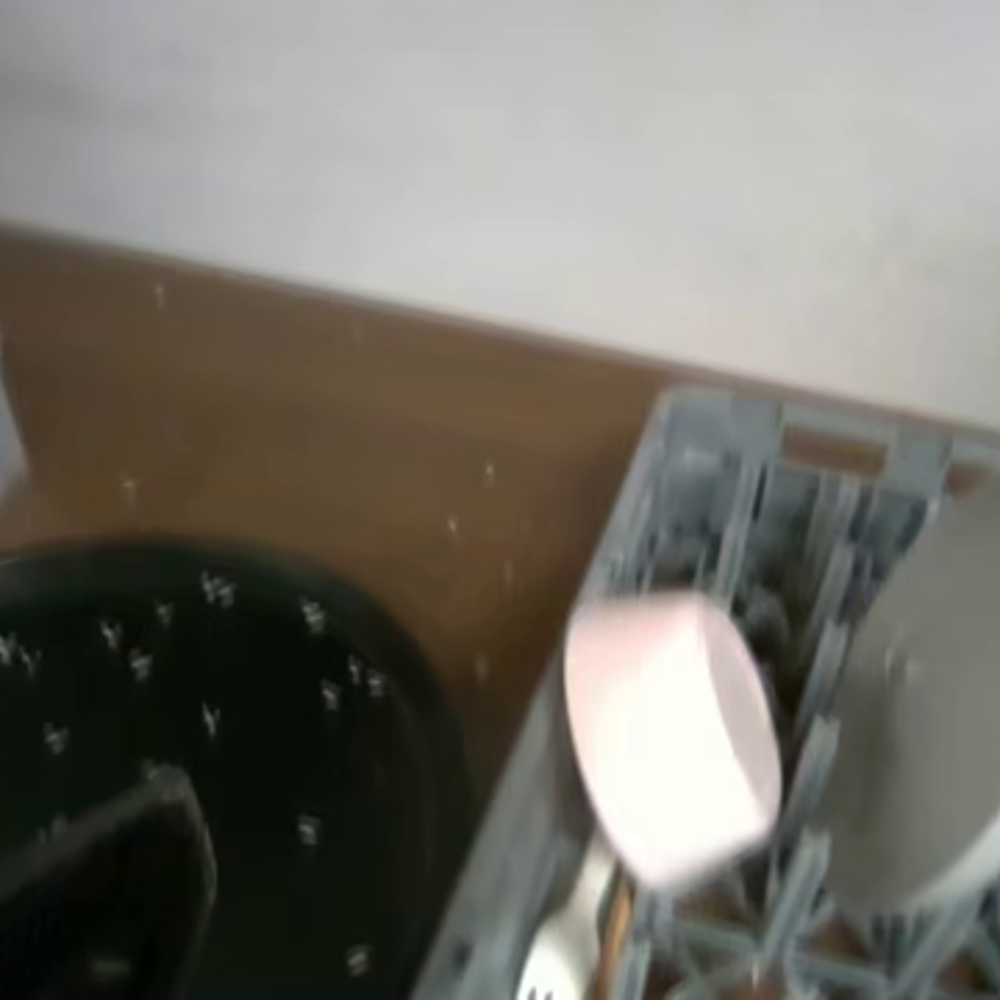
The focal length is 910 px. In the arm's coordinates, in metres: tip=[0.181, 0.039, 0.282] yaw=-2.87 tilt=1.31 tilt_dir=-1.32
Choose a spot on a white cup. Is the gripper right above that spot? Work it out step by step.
White cup: at (670, 709)
Where the gripper would land: below the picture
Offset right in the picture ≈ 0.028 m
Offset up in the picture ≈ 0.153 m
Picture right, in the arm's axes = (cos(yaw), sin(yaw)) = (cos(-2.87), sin(-2.87)) = (-0.963, -0.268)
Picture up, in the arm's axes = (-sin(yaw), cos(yaw)) = (0.268, -0.963)
Move = offset right · picture right + offset up · picture up = 0.028 · (-0.963, -0.268) + 0.153 · (0.268, -0.963) = (0.014, -0.155) m
New position = tip + move = (0.181, 0.039) + (0.014, -0.155) = (0.195, -0.116) m
Length of the move = √(0.014² + (-0.155)²) = 0.156 m
Lined up (within 0.02 m)? 0.156 ≥ 0.02, so no
